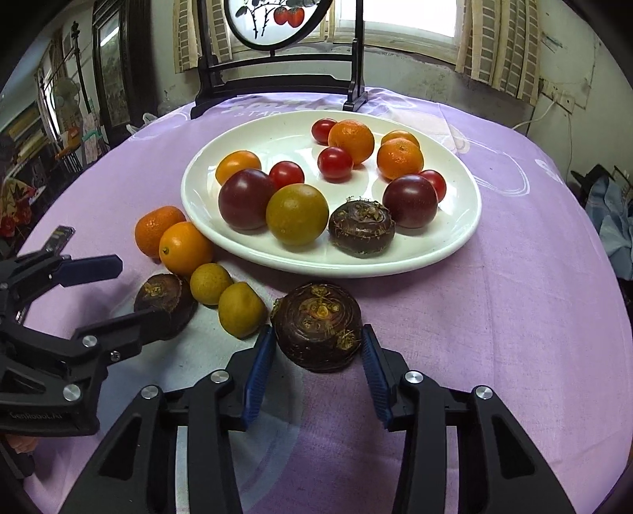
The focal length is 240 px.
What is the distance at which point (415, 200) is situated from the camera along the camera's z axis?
14.4 cm

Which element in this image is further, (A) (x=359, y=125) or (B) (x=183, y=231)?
(A) (x=359, y=125)

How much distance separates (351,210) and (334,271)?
2.16 inches

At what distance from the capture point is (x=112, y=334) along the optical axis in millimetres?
76

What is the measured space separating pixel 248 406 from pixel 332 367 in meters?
0.05

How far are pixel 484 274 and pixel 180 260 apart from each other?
0.20 metres

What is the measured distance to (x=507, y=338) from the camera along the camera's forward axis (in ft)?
0.39

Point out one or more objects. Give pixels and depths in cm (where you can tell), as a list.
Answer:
- purple tablecloth (514, 316): 12.7 cm
- dark water chestnut (318, 326)
- white oval plate (316, 269): 11.4 cm

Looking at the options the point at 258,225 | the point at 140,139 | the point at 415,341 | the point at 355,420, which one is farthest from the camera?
the point at 140,139

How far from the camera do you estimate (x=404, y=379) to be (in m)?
0.07

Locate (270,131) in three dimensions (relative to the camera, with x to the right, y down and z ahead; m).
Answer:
(-0.056, -0.165, 0.253)

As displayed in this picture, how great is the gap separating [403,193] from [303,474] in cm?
17.0

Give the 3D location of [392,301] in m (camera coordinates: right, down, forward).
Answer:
(0.045, 0.019, 0.141)

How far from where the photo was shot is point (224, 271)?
136mm

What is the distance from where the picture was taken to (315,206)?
0.448ft

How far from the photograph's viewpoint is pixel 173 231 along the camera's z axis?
0.434 feet

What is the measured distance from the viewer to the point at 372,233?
0.453 ft

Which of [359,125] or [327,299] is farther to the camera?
[359,125]
